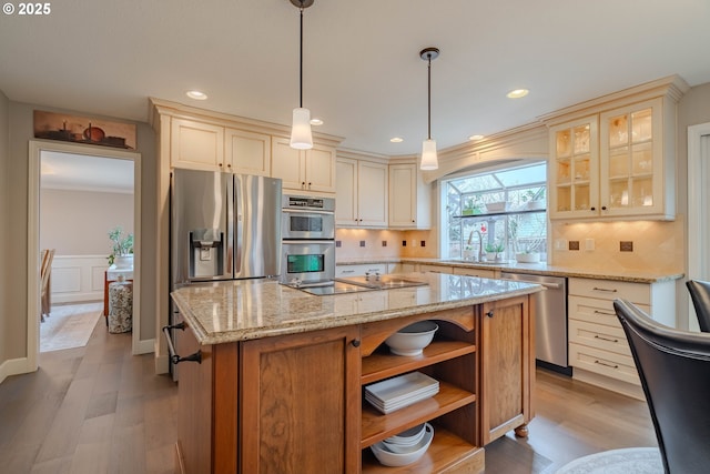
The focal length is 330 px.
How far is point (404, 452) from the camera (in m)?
1.507
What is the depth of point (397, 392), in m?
1.618
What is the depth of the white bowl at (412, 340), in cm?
154.2
